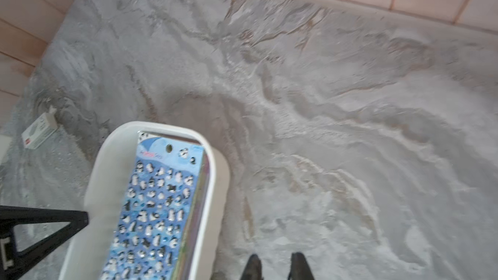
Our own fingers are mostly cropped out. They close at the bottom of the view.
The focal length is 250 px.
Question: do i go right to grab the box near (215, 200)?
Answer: nope

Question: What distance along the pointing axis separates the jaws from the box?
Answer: About 149 millimeters along the axis.

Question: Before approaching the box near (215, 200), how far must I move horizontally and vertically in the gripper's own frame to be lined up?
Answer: Move 75 millimeters to the left and 101 millimeters down.

